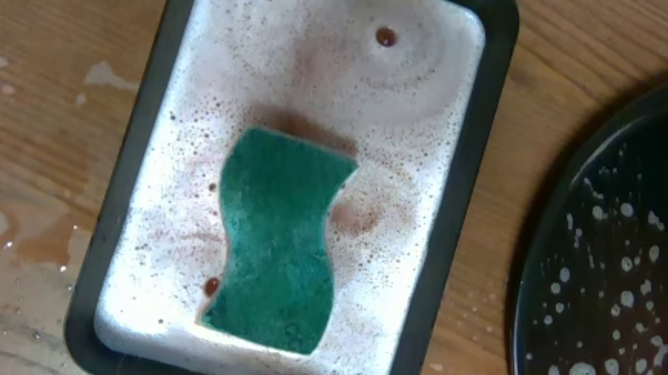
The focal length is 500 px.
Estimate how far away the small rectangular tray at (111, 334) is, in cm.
28.2
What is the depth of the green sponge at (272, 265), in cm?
27.4
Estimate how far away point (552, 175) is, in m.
0.34
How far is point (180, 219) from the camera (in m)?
0.28
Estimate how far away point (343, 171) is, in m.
0.28
